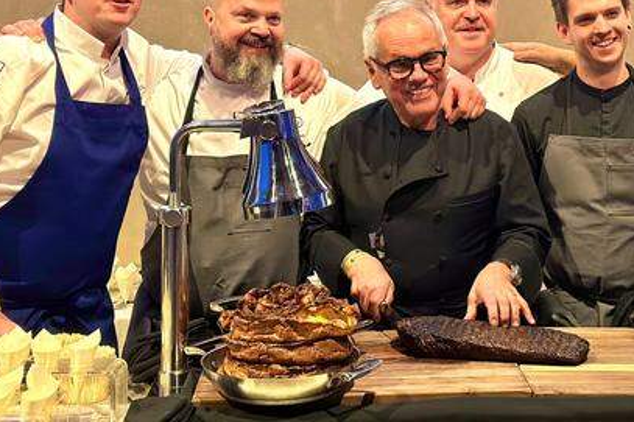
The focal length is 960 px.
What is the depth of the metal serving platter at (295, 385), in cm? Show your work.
Opposite edges: (201, 358), (380, 366)
Physical size ≈ 35.9 cm
Size in the image = √((380 − 201)² + (366 − 358)²) = 179 px
Distance from the camera = focal length × physical size / size in the image = 960 × 35.9 / 179 = 192.5 cm
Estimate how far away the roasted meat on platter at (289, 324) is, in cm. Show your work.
Opposite edges: (224, 338), (360, 320)
Physical size ≈ 28.0 cm
Size in the image = √((360 − 224)² + (338 − 320)²) = 137 px
Distance from the camera = focal length × physical size / size in the image = 960 × 28.0 / 137 = 196.2 cm
